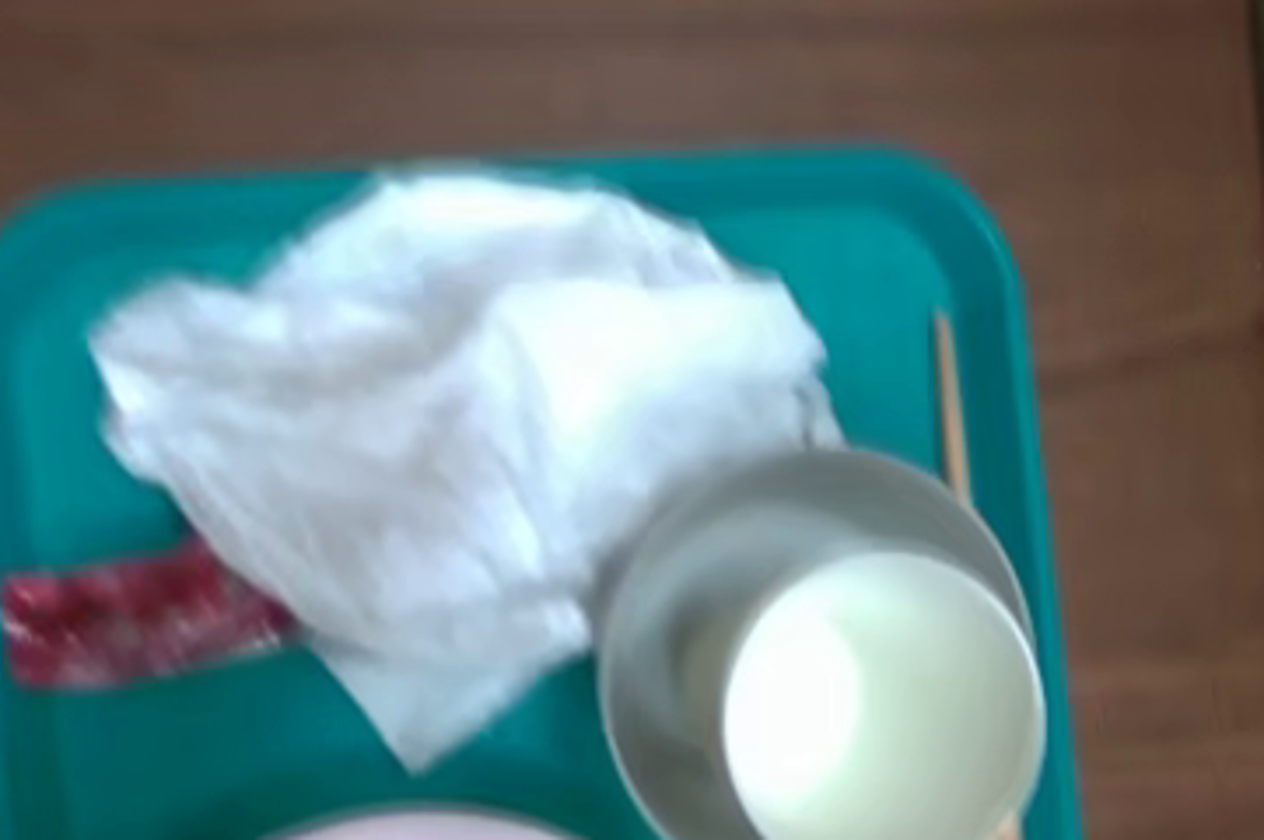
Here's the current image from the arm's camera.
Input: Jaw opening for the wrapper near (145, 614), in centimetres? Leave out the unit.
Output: 2.9
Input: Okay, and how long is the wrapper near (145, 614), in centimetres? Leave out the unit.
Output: 6.6
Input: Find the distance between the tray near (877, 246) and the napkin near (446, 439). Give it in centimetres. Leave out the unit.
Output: 14.3
